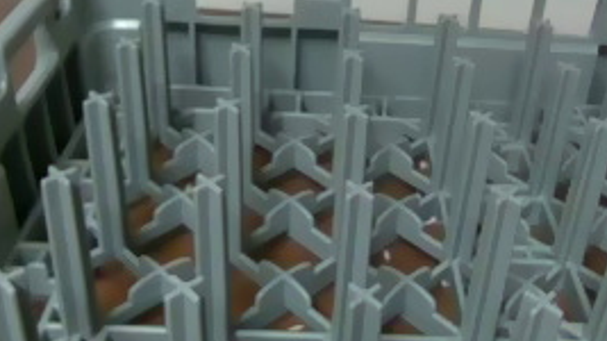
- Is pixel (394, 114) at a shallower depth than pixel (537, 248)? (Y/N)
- N
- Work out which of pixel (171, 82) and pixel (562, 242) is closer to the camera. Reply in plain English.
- In the depth comparison of pixel (171, 82) and pixel (562, 242), the closer one is pixel (562, 242).
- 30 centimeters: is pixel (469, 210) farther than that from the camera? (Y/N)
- Y
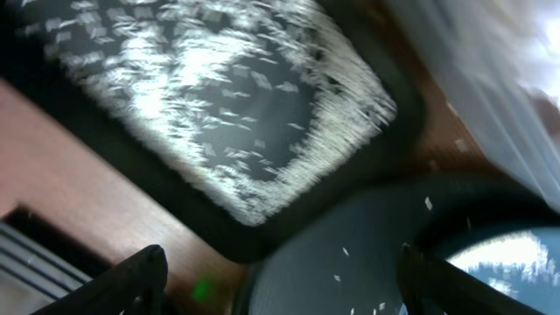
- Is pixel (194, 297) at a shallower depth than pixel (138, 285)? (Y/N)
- N
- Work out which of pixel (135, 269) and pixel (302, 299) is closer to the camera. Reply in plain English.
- In the depth comparison of pixel (135, 269) and pixel (302, 299), the closer one is pixel (135, 269).
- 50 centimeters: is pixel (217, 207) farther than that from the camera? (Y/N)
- N
